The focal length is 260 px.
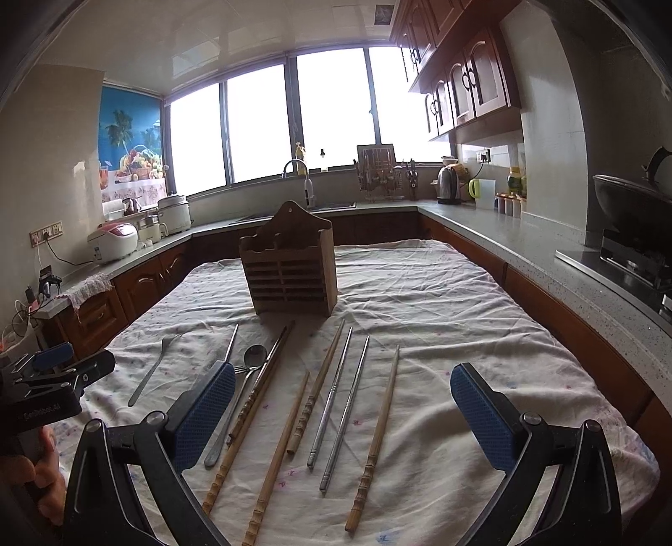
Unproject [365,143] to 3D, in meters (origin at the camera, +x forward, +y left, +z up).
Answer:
(1.876, -0.197, 1.183)

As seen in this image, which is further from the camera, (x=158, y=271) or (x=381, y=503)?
(x=158, y=271)

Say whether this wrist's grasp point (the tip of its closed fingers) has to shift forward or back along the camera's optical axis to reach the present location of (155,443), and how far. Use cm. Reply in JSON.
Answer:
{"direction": "back", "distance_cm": 8.2}

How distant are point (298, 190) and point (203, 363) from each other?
5.893 ft

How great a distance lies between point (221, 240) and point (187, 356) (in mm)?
1323

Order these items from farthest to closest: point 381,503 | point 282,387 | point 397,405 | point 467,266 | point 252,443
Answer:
point 467,266, point 282,387, point 397,405, point 252,443, point 381,503

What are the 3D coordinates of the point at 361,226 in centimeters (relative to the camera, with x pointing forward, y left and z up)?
(141.1, -11.3, 34.5)

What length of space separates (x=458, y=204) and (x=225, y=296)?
1.330m

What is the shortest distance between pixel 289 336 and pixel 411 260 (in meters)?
0.388

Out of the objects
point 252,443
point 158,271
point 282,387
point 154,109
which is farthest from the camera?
point 154,109

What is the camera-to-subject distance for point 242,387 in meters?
0.272

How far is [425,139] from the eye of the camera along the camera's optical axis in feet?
5.768

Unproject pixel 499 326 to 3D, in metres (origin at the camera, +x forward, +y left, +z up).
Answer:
(0.321, -0.228, -0.056)

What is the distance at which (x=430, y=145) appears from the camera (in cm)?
183.2

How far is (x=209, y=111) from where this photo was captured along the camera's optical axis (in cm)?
176.9

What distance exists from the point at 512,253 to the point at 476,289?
5.59 inches

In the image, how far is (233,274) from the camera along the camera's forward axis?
2.232 feet

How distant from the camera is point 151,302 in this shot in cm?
110.1

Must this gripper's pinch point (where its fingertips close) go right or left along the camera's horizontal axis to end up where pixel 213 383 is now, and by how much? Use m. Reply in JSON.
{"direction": "left", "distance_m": 0.049}

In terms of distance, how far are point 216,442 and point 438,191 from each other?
5.188ft

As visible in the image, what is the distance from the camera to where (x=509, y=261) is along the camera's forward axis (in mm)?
480

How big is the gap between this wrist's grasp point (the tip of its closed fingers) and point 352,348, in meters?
0.209

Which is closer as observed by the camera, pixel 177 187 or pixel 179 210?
pixel 179 210

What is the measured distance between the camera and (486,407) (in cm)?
7.2

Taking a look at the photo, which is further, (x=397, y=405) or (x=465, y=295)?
(x=465, y=295)

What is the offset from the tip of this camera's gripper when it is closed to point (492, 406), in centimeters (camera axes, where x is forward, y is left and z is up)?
(-6.0, -5.0, -0.3)

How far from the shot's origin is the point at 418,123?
1.765 m
